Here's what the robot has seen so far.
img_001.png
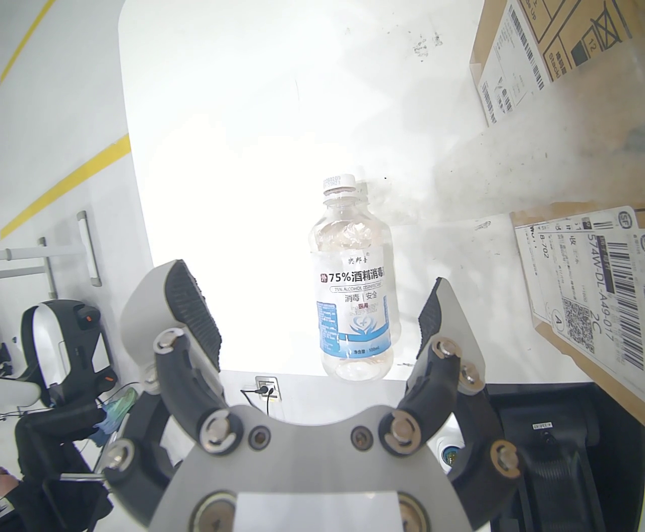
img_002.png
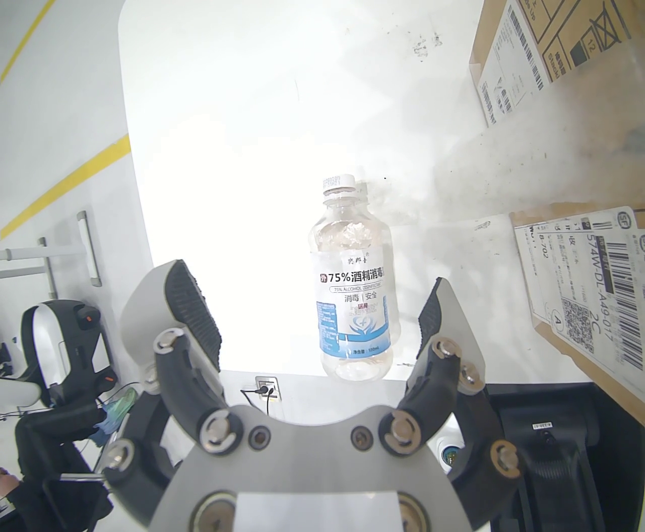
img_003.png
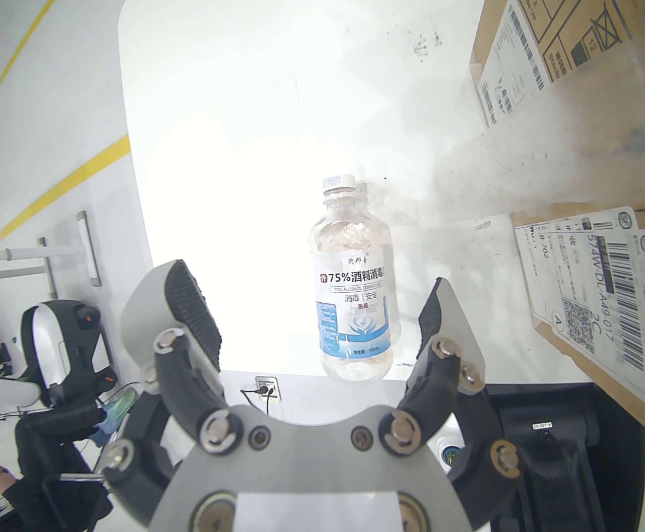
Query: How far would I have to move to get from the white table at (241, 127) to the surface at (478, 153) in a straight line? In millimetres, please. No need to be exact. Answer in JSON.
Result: {"result_mm": 246}
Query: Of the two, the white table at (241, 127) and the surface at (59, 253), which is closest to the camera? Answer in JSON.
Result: {"result": "white table at (241, 127)"}
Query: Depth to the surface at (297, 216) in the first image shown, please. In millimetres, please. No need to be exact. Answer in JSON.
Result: {"result_mm": 265}
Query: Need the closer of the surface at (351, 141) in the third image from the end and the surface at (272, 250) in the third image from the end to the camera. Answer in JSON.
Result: {"result": "surface at (351, 141) in the third image from the end"}
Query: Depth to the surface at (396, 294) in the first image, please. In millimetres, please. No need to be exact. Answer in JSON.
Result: {"result_mm": 240}
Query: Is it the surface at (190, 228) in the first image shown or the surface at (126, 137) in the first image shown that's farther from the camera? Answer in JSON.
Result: {"result": "surface at (126, 137) in the first image shown"}
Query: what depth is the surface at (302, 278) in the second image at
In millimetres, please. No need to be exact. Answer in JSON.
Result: {"result_mm": 273}
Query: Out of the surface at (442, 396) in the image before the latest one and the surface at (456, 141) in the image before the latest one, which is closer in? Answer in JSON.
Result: {"result": "surface at (442, 396) in the image before the latest one"}
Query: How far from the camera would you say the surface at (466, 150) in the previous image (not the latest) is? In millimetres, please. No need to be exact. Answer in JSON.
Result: {"result_mm": 200}
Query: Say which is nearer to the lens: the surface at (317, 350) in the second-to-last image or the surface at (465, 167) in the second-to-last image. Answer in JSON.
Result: {"result": "surface at (465, 167) in the second-to-last image"}
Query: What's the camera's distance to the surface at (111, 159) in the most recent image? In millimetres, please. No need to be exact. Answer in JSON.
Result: {"result_mm": 1231}
